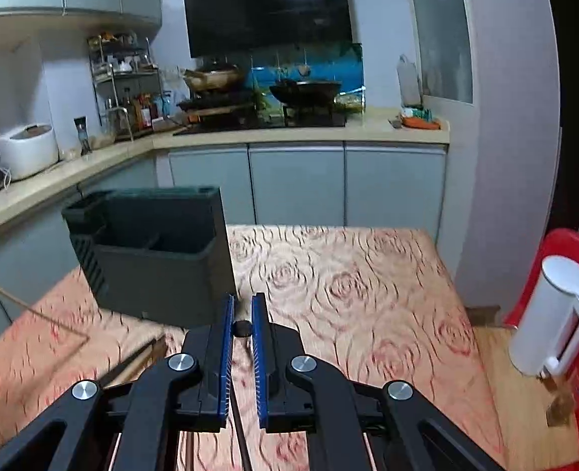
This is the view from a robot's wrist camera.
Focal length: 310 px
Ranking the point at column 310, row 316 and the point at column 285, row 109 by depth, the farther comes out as the point at column 285, row 109.
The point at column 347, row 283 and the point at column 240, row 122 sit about 1.012 m from each other.
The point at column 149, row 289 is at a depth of 0.336 m.
